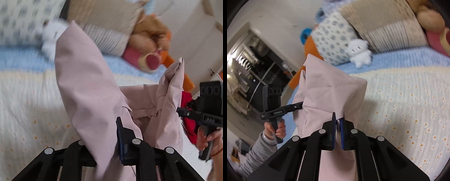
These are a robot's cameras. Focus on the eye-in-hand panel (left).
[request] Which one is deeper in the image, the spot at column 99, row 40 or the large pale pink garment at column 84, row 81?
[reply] The spot at column 99, row 40 is farther.
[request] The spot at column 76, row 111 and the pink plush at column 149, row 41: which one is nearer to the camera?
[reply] Going with the spot at column 76, row 111.
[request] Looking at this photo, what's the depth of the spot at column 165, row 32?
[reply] That's 61.2 centimeters.
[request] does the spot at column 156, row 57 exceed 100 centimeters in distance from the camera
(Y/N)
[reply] N.
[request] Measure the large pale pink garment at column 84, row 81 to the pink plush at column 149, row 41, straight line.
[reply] Around 61.6 centimeters.
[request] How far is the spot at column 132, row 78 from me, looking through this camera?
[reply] Roughly 57.3 centimeters.
